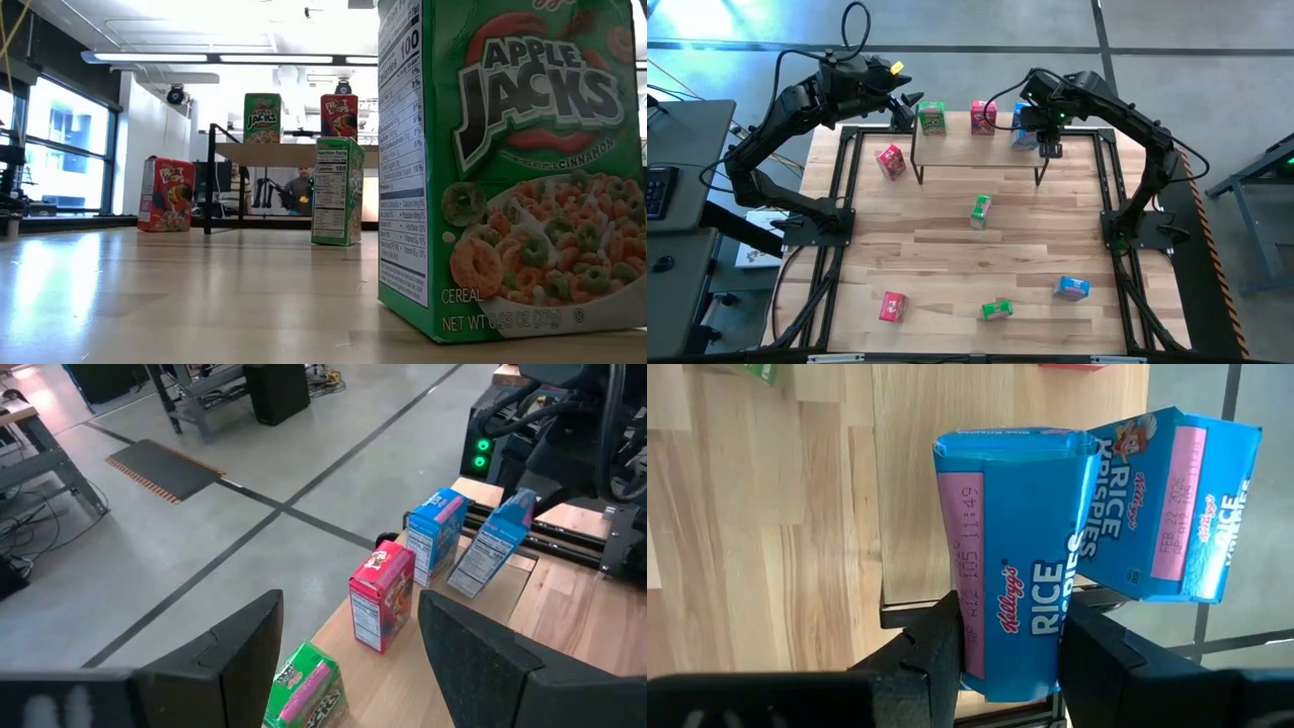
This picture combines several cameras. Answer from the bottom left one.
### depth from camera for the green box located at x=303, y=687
0.26 m

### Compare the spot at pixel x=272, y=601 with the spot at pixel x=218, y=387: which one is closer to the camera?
The spot at pixel x=272, y=601

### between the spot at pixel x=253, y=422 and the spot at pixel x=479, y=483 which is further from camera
The spot at pixel x=253, y=422

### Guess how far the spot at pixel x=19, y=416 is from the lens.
1.88 m

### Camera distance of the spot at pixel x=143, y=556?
2.15 m

